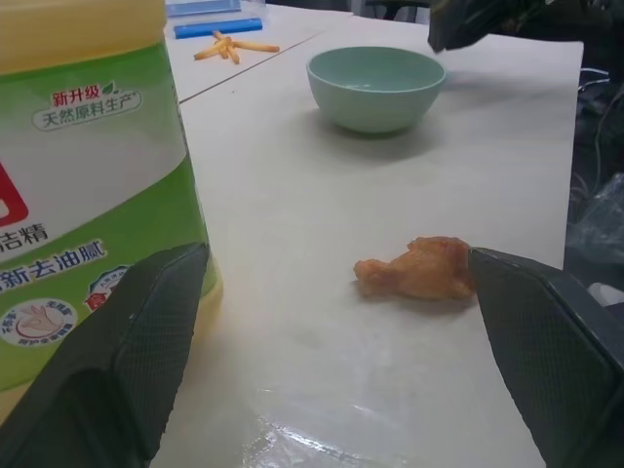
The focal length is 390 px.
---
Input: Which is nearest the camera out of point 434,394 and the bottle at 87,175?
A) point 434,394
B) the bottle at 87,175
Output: B) the bottle at 87,175
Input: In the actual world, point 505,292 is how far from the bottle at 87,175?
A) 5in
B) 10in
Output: A) 5in
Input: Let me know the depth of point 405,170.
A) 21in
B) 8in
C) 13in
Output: C) 13in
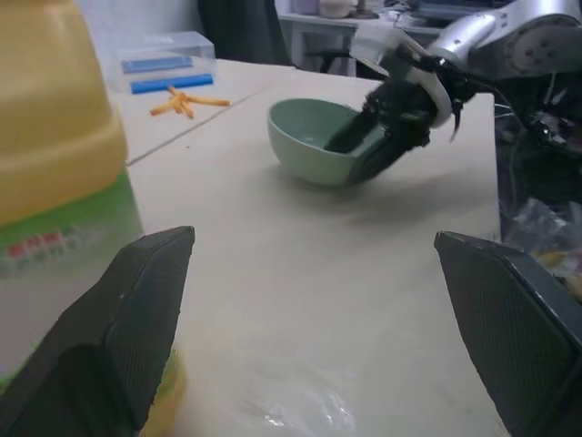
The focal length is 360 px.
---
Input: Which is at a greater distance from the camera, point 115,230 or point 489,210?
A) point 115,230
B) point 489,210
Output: B) point 489,210
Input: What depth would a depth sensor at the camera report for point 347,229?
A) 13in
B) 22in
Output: A) 13in
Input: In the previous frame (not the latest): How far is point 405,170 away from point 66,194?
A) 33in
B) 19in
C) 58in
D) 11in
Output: D) 11in
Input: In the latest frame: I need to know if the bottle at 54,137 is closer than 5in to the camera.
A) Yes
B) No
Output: A) Yes
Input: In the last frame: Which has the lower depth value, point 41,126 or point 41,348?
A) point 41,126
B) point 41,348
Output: B) point 41,348
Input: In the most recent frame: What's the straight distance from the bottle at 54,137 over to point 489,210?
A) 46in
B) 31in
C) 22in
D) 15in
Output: D) 15in
